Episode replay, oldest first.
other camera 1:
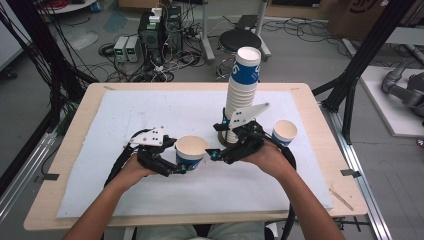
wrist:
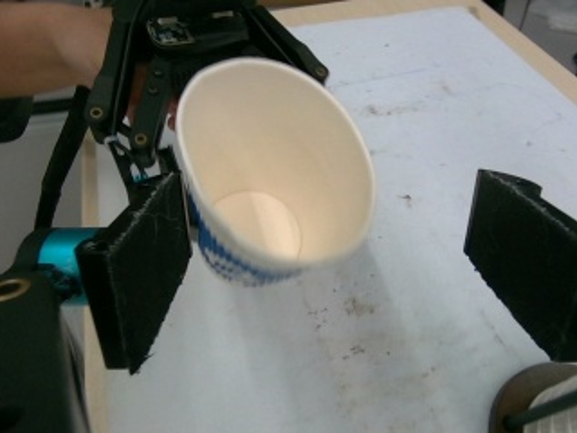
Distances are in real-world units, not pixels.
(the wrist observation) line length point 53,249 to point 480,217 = 10.4 cm.
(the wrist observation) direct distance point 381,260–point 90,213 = 24.3 cm.
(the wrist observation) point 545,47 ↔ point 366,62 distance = 175.4 cm.
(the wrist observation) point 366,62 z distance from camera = 46.7 cm.
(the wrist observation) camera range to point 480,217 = 10.4 cm.
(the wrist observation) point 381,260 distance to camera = 30.5 cm.
